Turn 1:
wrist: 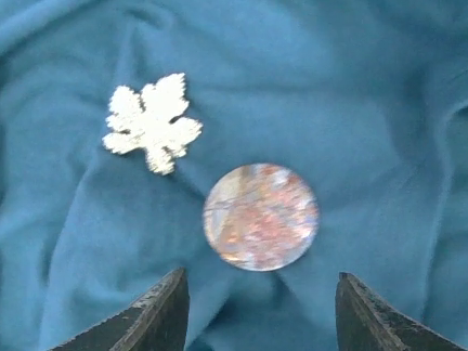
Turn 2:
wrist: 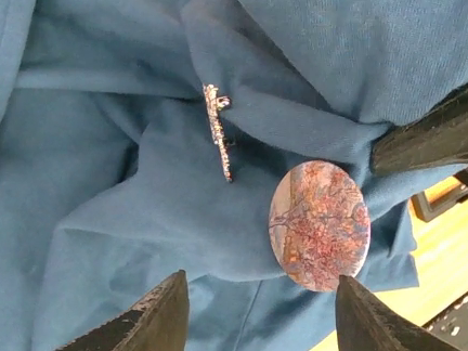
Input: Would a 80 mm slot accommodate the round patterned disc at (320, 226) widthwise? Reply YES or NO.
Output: YES
